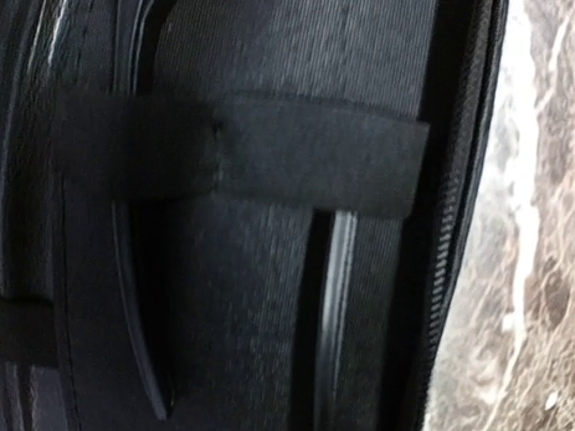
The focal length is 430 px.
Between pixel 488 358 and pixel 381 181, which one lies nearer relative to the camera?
pixel 381 181

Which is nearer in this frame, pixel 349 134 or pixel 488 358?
pixel 349 134

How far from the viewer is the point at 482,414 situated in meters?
0.10

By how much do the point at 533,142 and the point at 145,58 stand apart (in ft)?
0.28

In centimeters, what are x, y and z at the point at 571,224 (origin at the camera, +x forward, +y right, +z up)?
(8.7, 6.9, -0.1)

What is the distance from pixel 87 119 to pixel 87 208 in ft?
0.06

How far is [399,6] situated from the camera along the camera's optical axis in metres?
0.07

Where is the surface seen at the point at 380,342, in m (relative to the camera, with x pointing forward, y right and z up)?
(0.088, 0.020, -0.027)

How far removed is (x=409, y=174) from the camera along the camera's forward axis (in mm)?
74

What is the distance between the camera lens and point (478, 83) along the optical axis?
7.7cm

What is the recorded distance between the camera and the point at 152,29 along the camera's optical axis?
0.07 metres

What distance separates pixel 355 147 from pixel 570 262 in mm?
65

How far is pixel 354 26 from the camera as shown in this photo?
76mm

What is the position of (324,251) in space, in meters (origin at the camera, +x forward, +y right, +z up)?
(0.083, 0.007, -0.007)

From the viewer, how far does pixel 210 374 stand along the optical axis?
8.8cm

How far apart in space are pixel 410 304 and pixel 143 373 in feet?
0.20

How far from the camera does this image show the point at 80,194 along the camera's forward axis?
0.08 meters

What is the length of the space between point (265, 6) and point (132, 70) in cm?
2.8

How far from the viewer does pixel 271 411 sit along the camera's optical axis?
0.297 ft
